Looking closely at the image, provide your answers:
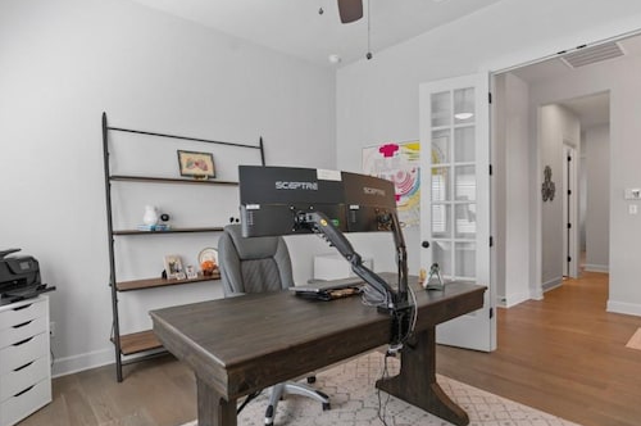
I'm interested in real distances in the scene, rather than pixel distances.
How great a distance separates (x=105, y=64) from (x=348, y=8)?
1.98 meters

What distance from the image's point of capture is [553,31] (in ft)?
9.33

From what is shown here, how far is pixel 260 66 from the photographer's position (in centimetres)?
396

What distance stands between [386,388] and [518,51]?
2785 mm

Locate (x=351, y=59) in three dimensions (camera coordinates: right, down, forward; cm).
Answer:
(37, -178, 435)

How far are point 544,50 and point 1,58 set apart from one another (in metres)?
3.92

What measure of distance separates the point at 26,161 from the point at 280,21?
2.33 m

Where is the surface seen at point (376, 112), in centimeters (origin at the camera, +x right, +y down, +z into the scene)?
(63, -114, 421)

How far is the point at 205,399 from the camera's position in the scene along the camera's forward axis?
4.42ft

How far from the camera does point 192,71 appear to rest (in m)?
3.46

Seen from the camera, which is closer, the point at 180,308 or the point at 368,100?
the point at 180,308

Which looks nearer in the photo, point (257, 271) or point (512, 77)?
point (257, 271)

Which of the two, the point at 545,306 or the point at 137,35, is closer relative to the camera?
the point at 137,35

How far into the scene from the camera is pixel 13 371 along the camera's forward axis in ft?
7.09

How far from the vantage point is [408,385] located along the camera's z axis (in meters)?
2.25

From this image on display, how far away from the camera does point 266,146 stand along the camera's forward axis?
401cm

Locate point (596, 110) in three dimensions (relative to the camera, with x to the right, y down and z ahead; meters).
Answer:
(4.59, -1.69, 6.15)

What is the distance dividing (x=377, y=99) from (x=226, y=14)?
5.82 feet

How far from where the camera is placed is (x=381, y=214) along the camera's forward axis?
172 cm

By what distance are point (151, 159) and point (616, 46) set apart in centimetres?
469

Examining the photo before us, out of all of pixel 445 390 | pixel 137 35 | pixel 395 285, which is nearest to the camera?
pixel 395 285

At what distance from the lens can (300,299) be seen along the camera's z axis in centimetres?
178

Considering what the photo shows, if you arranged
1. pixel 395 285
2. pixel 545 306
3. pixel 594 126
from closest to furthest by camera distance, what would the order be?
pixel 395 285 → pixel 545 306 → pixel 594 126
